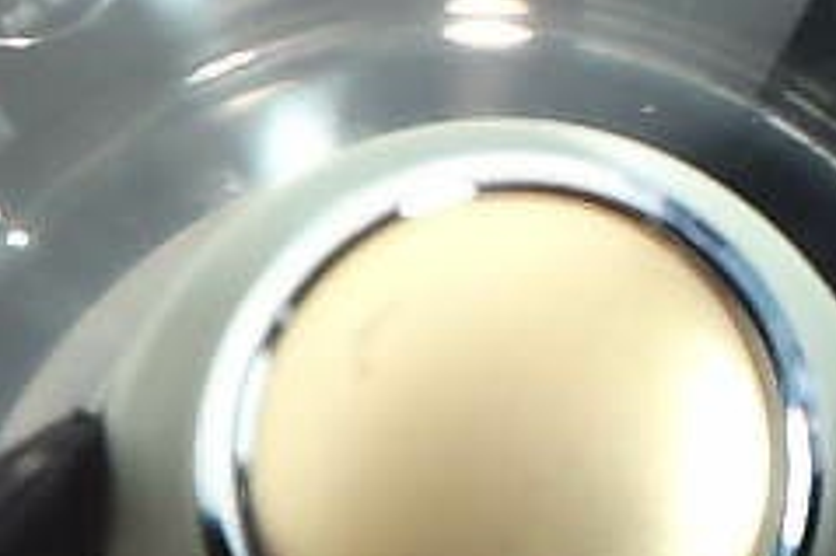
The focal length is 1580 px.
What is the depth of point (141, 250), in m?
0.223
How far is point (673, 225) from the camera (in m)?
0.123
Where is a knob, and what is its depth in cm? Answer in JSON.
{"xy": [519, 466], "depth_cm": 11.4}
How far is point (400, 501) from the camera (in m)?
0.113
